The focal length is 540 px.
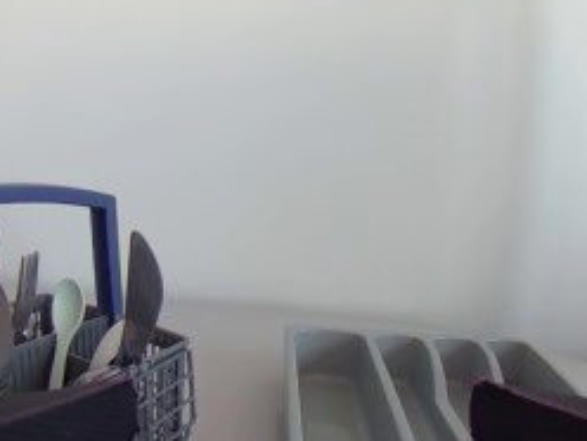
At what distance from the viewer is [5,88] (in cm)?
75.5

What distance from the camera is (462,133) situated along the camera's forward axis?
2.594ft

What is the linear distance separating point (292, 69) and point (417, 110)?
0.643ft

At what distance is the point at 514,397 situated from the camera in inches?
3.19

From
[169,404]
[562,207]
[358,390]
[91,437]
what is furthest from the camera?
[562,207]

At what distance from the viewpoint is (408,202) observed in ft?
2.64

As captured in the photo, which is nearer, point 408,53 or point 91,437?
point 91,437

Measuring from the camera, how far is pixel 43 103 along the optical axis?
2.500ft

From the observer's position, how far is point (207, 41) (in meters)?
0.76

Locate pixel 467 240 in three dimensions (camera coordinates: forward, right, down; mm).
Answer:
(816, 273, 30)

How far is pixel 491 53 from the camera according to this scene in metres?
0.77

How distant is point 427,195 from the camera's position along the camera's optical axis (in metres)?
0.80

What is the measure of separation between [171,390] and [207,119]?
0.52 metres

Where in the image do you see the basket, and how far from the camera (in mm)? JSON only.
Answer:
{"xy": [162, 401], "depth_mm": 319}

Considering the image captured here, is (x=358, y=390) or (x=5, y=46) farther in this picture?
(x=5, y=46)

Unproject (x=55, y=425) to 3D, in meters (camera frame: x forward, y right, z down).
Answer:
(0.067, -0.034, 0.028)

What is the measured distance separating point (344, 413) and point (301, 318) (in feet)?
0.95

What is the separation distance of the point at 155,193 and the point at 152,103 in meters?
0.14
